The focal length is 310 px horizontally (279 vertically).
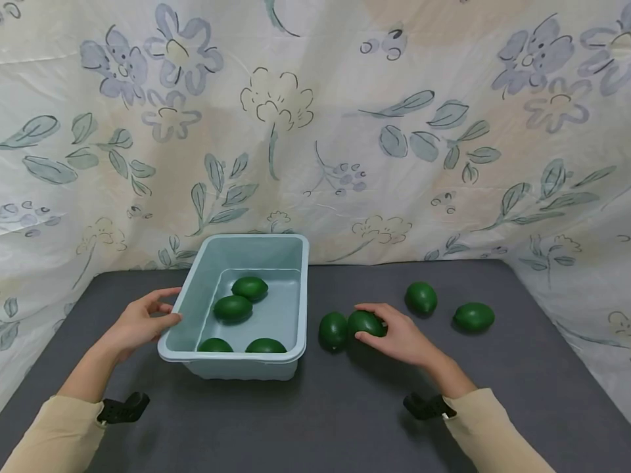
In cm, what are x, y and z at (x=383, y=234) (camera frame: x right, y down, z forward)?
(14.8, -0.3, 68.1)

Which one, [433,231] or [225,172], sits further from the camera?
[433,231]

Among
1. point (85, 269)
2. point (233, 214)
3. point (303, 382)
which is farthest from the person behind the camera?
point (85, 269)

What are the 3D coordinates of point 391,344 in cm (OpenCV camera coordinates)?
(11.4, 18.1, 46.9)

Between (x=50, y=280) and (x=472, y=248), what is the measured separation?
34.41 inches

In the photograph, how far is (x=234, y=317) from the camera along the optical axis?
1.999 feet

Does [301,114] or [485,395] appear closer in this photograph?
[485,395]

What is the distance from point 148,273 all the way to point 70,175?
35.7 cm

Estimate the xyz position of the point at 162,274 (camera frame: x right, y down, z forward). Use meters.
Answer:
(-0.392, 0.108, 0.775)

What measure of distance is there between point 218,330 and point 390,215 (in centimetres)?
43.1

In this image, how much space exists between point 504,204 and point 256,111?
51.7 centimetres

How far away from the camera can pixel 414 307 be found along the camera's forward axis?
0.627 metres

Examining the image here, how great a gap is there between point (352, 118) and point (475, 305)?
17.64 inches

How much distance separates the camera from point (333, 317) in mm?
588

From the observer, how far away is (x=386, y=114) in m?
0.491

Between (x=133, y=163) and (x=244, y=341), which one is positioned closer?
(x=133, y=163)

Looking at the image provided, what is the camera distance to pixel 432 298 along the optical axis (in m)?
0.628

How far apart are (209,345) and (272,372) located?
12.3 centimetres

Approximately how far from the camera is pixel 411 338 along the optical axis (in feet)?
1.528

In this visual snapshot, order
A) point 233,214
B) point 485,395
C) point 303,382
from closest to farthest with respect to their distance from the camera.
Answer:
point 485,395 → point 303,382 → point 233,214

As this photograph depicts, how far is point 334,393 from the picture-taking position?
20.06 inches

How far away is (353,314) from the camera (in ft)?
1.771

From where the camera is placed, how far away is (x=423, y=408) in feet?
1.396
